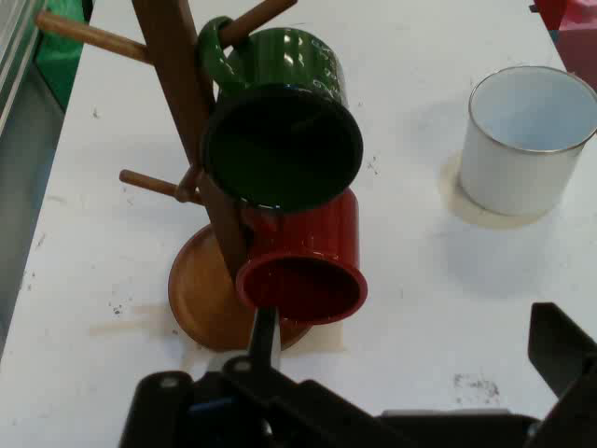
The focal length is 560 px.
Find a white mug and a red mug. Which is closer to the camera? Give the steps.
White mug: at (532, 114), depth ≈ 54.2 cm
Red mug: at (301, 271), depth ≈ 48.3 cm
Compare the depths: 48.3 < 54.2
Answer: red mug
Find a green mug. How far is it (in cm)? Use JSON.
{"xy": [283, 140], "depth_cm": 37.2}
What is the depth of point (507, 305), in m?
0.494
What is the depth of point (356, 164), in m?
0.311
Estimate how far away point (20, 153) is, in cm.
90.6
